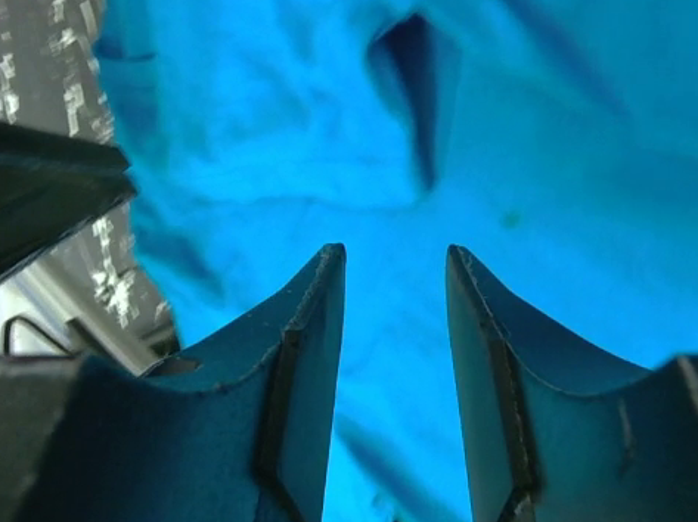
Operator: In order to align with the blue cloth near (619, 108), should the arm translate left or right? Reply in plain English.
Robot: Relative to the gripper, the blue cloth near (619, 108) is on the right.
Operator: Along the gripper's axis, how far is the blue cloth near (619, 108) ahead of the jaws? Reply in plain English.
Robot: Along the gripper's pointing direction, the blue cloth near (619, 108) lies ahead of the fingertips by 0.031 metres.
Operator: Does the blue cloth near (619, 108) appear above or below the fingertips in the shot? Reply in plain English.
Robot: The blue cloth near (619, 108) appears above the fingertips in the shot.
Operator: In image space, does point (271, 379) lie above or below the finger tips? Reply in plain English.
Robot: Point (271, 379) appears below the finger tips in the picture.
